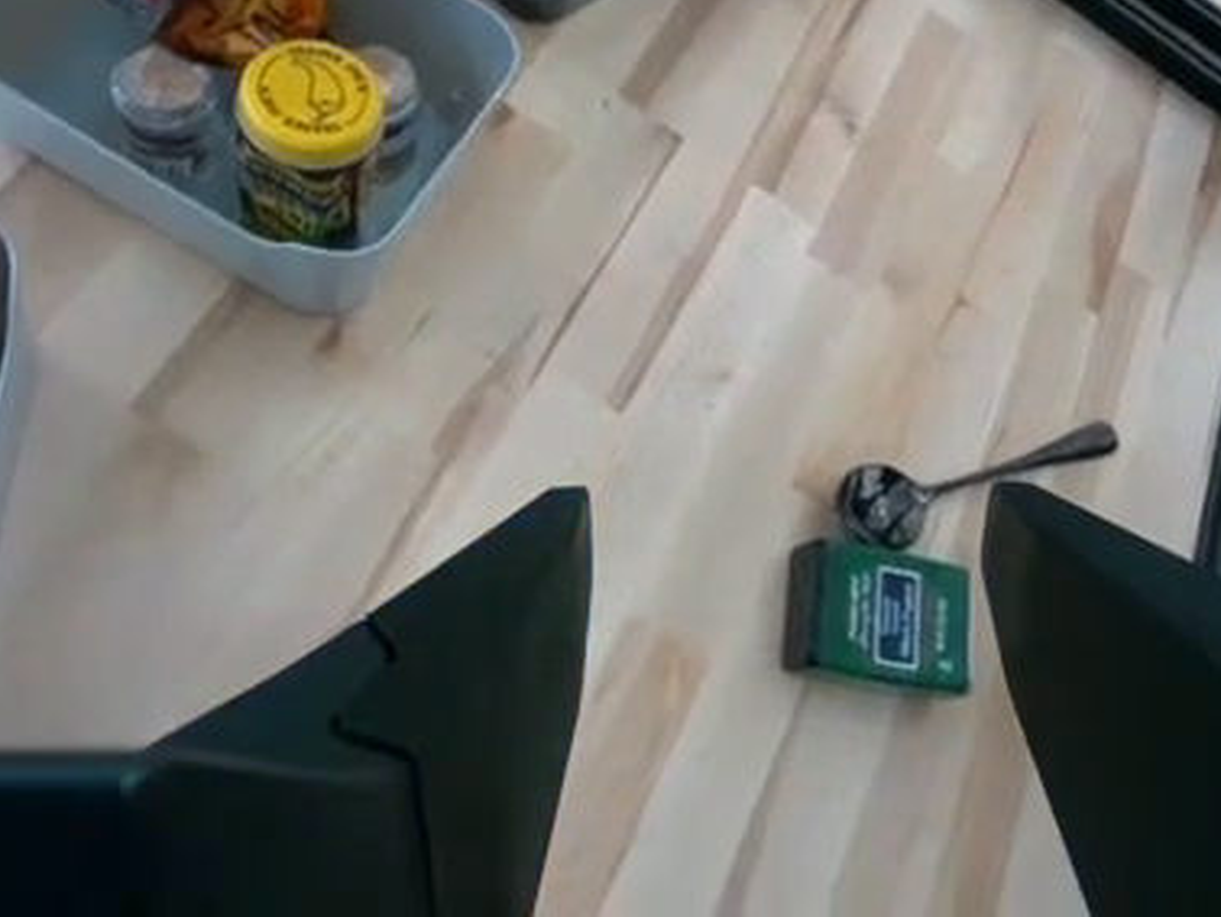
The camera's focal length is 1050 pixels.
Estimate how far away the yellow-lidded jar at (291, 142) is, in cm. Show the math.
Physical size ≈ 4.7 cm
Edges: (241, 142), (377, 142)
Size in the image = 377 - 241 = 136 px
Depth = focal length * physical size / size in the image = 1050 * 4.7 / 136 = 36.3 cm
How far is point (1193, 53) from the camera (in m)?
0.73
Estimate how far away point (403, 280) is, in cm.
47.8
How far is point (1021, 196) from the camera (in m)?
0.64
